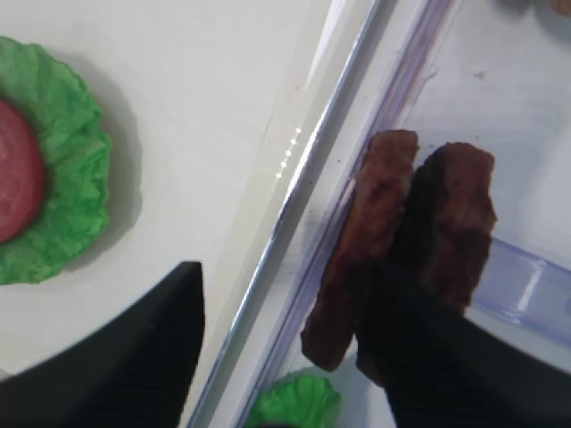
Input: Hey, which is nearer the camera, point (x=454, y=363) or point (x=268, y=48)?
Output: point (x=454, y=363)
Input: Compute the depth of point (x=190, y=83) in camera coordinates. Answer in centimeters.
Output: 21.5
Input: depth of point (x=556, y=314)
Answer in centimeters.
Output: 20.9
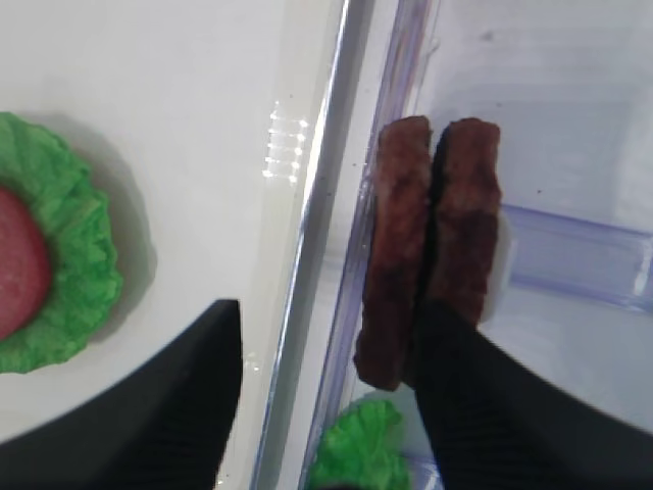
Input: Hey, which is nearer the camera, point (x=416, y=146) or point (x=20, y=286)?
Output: point (x=416, y=146)
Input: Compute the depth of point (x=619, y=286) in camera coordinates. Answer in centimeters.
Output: 21.4
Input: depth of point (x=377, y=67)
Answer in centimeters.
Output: 21.1
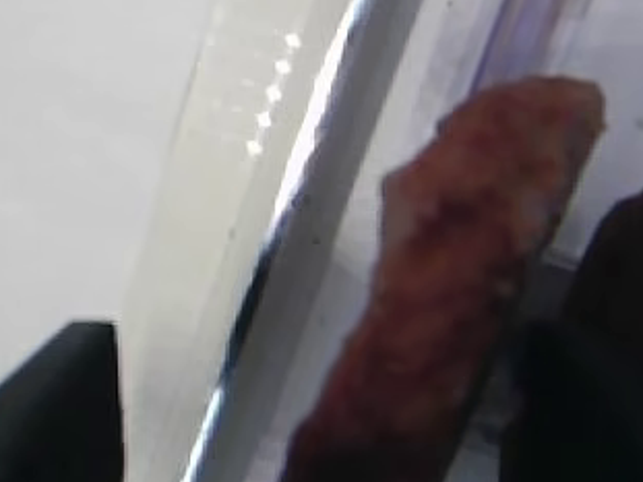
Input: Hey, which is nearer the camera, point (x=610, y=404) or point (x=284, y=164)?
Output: point (x=610, y=404)
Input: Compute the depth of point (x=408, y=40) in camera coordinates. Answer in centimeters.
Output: 17.3
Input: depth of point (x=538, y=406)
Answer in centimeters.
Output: 10.5
